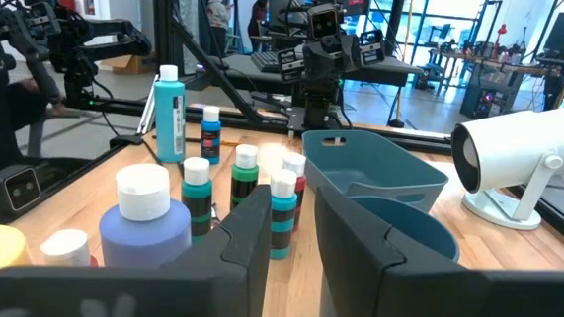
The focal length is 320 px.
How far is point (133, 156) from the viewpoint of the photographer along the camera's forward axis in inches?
22.07

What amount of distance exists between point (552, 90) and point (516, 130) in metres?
4.511

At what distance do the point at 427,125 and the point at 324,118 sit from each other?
3.403 metres

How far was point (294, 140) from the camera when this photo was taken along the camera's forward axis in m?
0.729

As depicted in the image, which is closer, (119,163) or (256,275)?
(256,275)

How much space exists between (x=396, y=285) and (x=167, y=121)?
0.509 meters

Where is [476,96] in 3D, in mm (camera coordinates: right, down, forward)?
(2678, -857, 4528)

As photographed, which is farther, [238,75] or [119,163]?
[238,75]

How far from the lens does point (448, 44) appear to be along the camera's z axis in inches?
174.98

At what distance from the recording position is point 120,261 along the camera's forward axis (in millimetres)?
173

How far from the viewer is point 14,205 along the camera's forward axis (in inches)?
14.07

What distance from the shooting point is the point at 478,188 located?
0.469m

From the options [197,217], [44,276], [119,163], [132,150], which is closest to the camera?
[44,276]

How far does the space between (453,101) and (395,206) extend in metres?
5.234

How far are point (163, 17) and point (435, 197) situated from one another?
625 mm

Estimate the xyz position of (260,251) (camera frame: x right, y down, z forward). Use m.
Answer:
(-0.005, 0.022, 0.077)

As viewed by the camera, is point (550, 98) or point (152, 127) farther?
point (550, 98)

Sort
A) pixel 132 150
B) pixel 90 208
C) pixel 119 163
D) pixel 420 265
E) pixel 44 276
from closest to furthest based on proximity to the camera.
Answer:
pixel 44 276 < pixel 420 265 < pixel 90 208 < pixel 119 163 < pixel 132 150

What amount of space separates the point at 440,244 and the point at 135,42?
756mm

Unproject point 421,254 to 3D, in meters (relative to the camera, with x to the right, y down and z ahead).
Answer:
(0.027, 0.019, 0.064)

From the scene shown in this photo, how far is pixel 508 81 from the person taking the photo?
13.838 ft

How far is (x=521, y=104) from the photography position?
415.4cm

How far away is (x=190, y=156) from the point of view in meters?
0.586
